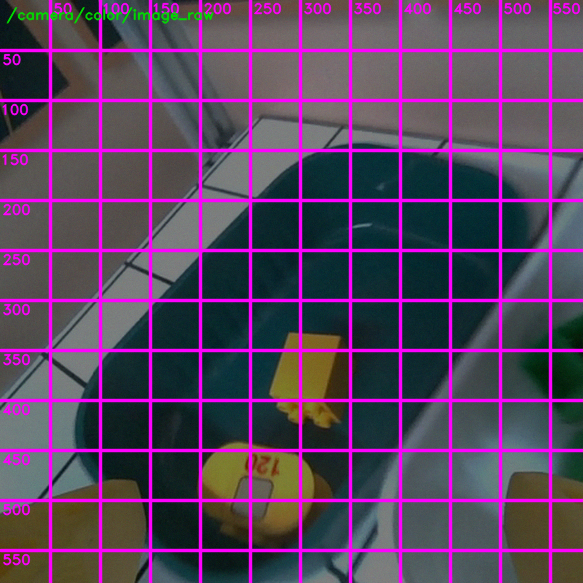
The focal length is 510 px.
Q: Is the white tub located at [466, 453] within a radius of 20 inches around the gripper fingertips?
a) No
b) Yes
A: b)
